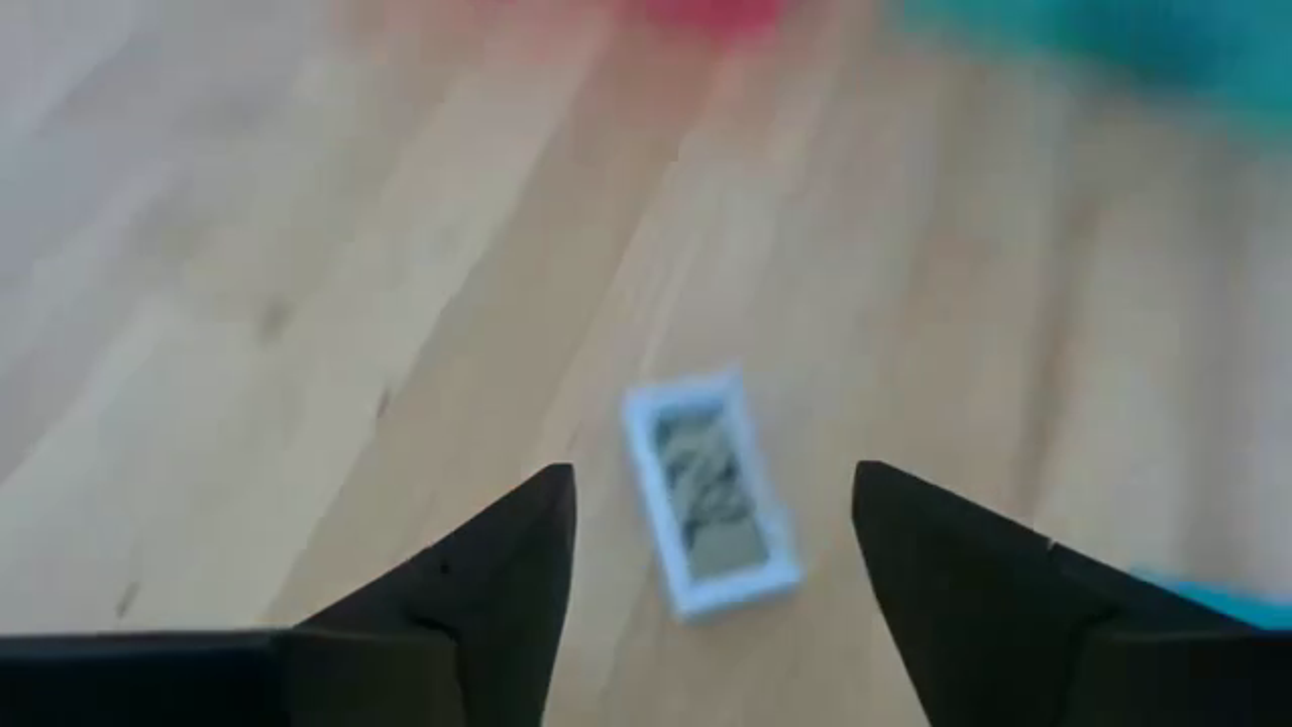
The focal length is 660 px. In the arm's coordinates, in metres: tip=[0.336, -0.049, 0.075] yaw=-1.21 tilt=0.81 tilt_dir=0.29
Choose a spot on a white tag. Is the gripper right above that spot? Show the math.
White tag: pixel (707, 491)
Going straight down, the gripper lands at: (670, 563)
Gap right in the image ≈ 0.011 m
Gap up in the image ≈ 0.020 m
Image right, in the arm's axes = (cos(yaw), sin(yaw)) = (cos(-1.21), sin(-1.21)) = (0.353, -0.936)
Image up, in the arm's axes = (-sin(yaw), cos(yaw)) = (0.936, 0.353)
Move = gap right · image right + gap up · image up = 0.011 · (0.353, -0.936) + 0.020 · (0.936, 0.353) = (0.023, -0.003) m
Goal = tip + move = (0.336, -0.049) + (0.023, -0.003) = (0.359, -0.052) m
Length of the move = √(0.023² + (-0.003)²) = 0.023 m
Lined up (within 0.02 m)? 0.023 ≥ 0.02, so no
